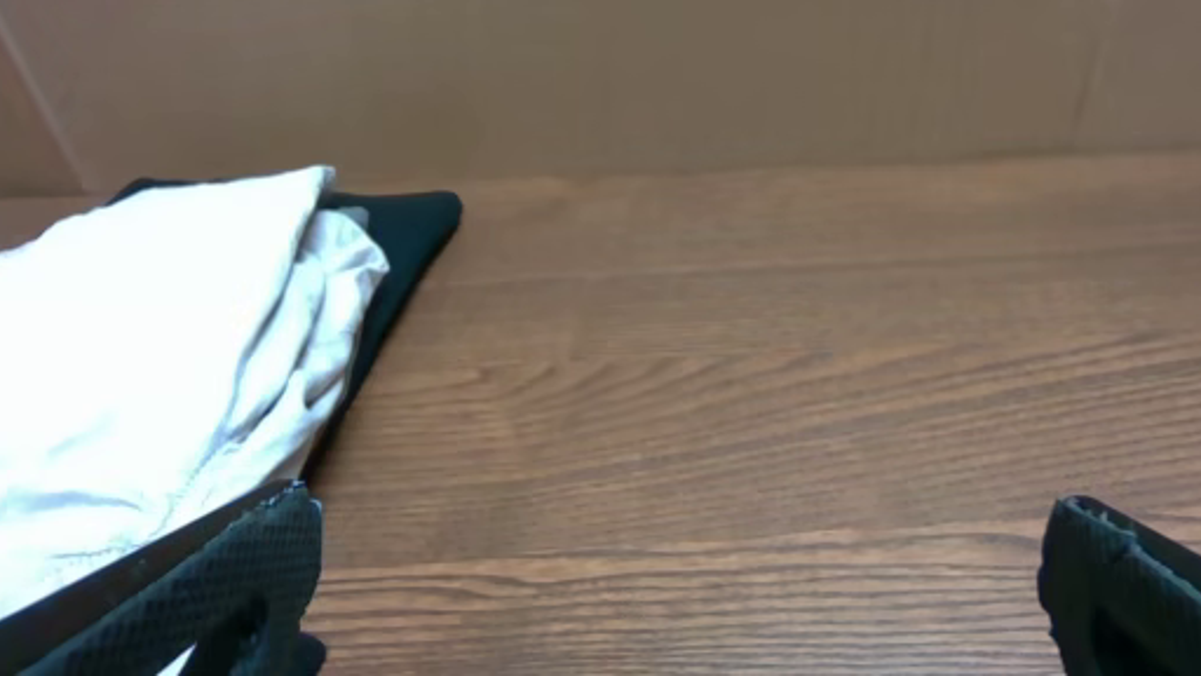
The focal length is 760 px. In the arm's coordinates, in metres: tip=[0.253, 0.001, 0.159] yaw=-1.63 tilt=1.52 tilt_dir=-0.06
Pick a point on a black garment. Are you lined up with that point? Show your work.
Black garment: pixel (414, 219)
Spot straight below the gripper: below the image
Offset right in the image ≈ -0.179 m
Offset up in the image ≈ 0.383 m
Image right, in the arm's axes = (cos(yaw), sin(yaw)) = (cos(-1.63), sin(-1.63)) = (-0.059, -0.998)
Image up, in the arm's axes = (-sin(yaw), cos(yaw)) = (0.998, -0.059)
Move = offset right × image right + offset up × image up = -0.179 × (-0.059, -0.998) + 0.383 × (0.998, -0.059) = (0.393, 0.156) m
Target = tip + move = (0.253, 0.001) + (0.393, 0.156) = (0.646, 0.157) m
Distance to move = √(0.393² + 0.156²) = 0.423 m
Lined up (within 0.02 m)? 0.423 ≥ 0.02, so no
